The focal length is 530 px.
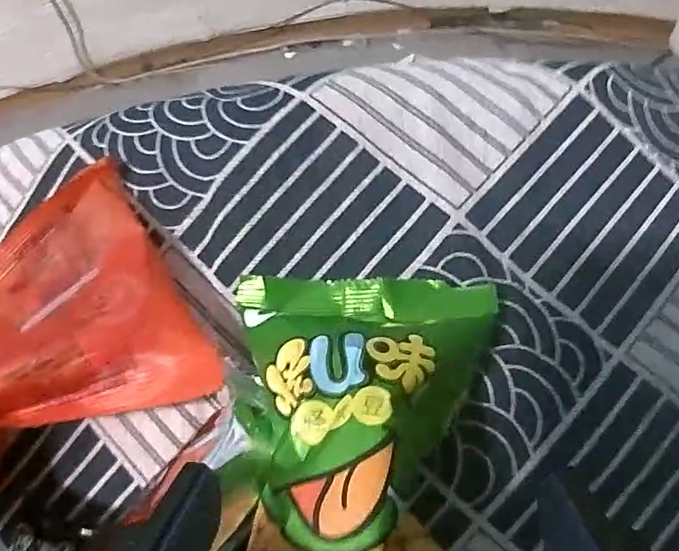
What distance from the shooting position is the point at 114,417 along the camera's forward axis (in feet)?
0.597

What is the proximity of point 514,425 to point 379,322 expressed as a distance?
58 mm

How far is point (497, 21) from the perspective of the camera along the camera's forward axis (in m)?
0.693

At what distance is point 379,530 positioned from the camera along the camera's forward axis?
0.330 feet

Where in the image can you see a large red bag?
(59, 334)

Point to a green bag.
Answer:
(367,471)

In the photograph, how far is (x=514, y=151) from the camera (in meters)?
0.183

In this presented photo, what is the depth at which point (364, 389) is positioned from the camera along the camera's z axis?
119mm

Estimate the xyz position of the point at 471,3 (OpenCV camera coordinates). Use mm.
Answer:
(179, -395, 673)

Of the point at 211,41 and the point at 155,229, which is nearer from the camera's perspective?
the point at 155,229

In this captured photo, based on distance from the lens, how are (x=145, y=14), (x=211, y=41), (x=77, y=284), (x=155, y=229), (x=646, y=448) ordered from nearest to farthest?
(x=646, y=448)
(x=77, y=284)
(x=155, y=229)
(x=145, y=14)
(x=211, y=41)

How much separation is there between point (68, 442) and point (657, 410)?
21.7cm

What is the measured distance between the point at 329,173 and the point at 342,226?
21 millimetres

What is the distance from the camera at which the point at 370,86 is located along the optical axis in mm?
194

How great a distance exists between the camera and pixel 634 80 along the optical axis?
181 mm

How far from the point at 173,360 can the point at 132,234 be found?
1.99 inches

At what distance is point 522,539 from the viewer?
14.6 centimetres

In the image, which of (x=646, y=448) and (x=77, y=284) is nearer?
(x=646, y=448)

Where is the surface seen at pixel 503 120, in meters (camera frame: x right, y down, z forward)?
(0.060, -0.059, 0.185)
